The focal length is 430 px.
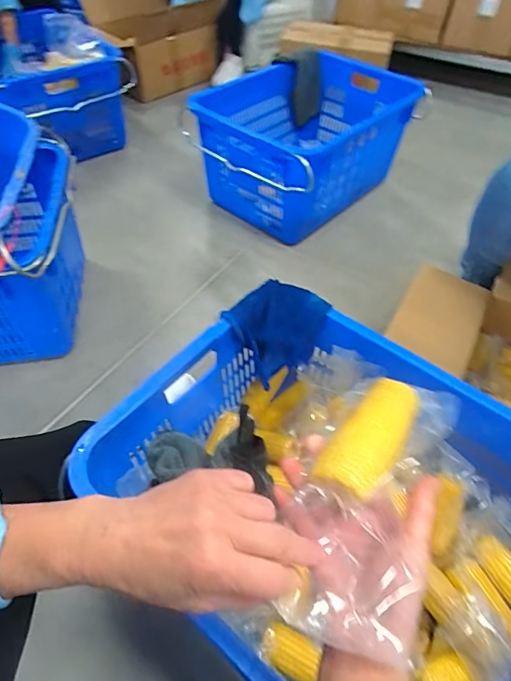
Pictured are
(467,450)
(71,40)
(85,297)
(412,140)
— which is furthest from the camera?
(412,140)

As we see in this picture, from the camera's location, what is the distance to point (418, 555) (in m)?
0.29

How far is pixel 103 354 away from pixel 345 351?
1.921 ft

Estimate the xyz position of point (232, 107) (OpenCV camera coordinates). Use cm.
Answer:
(-6.9, -68.9, 126.1)

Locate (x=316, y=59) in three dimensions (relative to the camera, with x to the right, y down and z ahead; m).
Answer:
(0.182, -0.839, 1.274)

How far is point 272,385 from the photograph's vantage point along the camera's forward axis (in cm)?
76.6

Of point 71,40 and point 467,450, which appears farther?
point 71,40

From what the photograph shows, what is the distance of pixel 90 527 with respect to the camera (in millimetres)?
269

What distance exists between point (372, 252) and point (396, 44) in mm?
1212

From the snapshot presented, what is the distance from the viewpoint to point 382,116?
3.680ft

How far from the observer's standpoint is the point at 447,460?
63.2 cm

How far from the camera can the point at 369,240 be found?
1.23 m

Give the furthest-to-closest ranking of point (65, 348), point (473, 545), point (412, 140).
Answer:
point (412, 140)
point (65, 348)
point (473, 545)

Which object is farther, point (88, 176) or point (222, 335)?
point (88, 176)

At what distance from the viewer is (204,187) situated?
4.429 feet

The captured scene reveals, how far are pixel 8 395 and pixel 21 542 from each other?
0.72m

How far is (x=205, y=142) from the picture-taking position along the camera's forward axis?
121.2 centimetres

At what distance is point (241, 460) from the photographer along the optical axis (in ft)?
1.09

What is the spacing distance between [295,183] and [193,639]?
94.6 cm

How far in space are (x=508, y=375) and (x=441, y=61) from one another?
1662 millimetres

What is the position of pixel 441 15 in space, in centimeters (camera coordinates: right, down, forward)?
(78.6, -137.5, 180.3)

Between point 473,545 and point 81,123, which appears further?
point 81,123

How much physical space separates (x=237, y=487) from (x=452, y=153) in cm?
182.5
